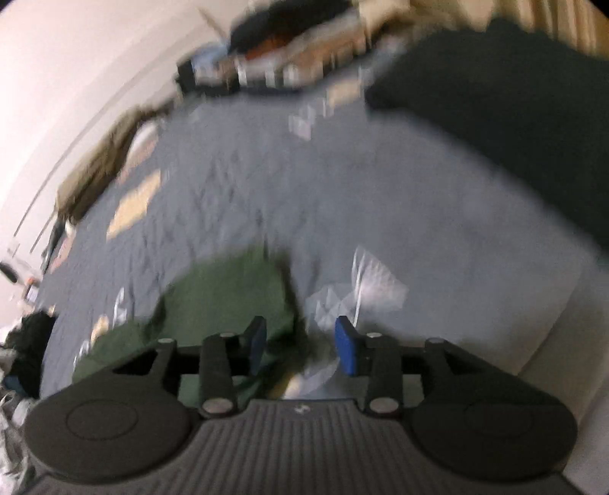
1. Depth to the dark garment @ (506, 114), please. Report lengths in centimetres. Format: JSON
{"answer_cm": 15.4}
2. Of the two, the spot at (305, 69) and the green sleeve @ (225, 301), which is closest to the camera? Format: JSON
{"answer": "green sleeve @ (225, 301)"}
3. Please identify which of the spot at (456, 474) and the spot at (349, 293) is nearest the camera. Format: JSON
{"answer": "spot at (456, 474)"}
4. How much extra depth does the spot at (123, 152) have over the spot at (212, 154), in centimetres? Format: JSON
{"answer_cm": 55.3}
